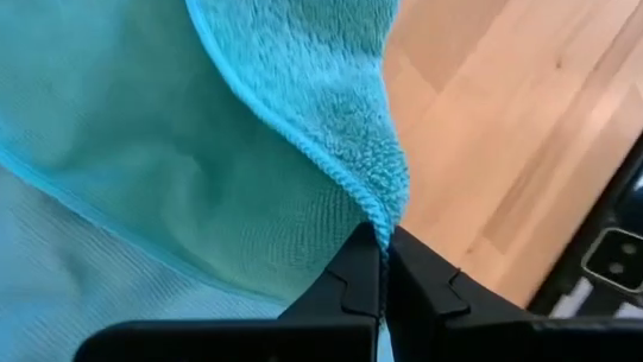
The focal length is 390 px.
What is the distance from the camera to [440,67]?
0.225 m

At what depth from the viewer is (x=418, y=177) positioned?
0.236 metres

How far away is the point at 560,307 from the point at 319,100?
293 mm

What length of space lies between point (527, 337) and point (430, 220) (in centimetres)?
21.9

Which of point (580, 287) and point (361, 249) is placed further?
point (580, 287)

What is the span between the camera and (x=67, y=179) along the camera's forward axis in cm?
15.9

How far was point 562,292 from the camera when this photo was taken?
31.0 centimetres

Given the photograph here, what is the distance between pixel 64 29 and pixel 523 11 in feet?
0.828

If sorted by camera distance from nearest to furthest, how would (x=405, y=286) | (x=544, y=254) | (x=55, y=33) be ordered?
(x=405, y=286), (x=55, y=33), (x=544, y=254)

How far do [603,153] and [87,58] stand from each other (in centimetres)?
35.9

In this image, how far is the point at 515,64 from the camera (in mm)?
247

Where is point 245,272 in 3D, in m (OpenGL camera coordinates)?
(-0.032, -0.039, -0.165)

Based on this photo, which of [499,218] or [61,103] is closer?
[61,103]

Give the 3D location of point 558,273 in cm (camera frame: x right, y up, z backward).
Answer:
(19.7, -7.7, -31.0)

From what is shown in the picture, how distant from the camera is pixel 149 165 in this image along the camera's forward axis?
169 millimetres

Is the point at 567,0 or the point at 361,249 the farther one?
the point at 567,0

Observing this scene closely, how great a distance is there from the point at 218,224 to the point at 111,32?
0.090 meters

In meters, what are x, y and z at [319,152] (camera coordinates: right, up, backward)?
(-0.001, 0.010, -0.128)

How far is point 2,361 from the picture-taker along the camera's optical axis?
15.4 centimetres

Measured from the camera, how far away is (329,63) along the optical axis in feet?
0.521

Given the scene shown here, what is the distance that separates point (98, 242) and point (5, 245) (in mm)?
32

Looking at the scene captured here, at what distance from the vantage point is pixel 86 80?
0.157 m

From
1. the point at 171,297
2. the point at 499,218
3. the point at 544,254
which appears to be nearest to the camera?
the point at 171,297
